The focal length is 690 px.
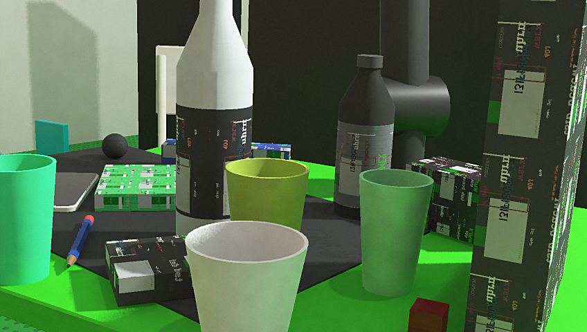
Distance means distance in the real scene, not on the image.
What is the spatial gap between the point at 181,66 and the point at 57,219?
25.6 cm

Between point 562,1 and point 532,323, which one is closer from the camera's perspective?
point 562,1

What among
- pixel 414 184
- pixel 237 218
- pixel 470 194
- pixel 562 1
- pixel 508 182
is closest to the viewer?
pixel 562 1

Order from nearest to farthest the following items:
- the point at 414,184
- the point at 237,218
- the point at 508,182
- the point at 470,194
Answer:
the point at 508,182, the point at 237,218, the point at 414,184, the point at 470,194

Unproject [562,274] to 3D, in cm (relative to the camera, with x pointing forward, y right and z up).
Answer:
(67.7, 26.5, -10.7)

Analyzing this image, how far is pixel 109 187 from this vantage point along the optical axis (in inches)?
32.85

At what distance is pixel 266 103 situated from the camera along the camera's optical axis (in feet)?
4.601

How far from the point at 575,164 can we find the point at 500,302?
0.531ft

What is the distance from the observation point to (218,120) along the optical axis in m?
0.656

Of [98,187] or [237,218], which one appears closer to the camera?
[237,218]

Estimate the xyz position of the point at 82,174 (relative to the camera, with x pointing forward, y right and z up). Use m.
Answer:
(0.944, -0.290, -0.012)

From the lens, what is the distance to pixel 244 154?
0.682 m

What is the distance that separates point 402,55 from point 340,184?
194 millimetres

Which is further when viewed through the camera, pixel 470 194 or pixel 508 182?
pixel 470 194

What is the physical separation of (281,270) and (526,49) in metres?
0.233

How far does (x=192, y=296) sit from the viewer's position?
1.950 ft

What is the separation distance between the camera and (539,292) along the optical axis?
0.517 m

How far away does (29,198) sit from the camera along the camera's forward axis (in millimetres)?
590

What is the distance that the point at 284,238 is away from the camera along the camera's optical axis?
1.791 feet

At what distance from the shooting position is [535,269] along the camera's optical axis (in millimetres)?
515

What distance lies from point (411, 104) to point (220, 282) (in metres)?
0.480

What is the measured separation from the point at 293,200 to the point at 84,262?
22.3cm

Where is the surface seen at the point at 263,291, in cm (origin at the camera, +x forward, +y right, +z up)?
(48.1, -2.1, -8.8)
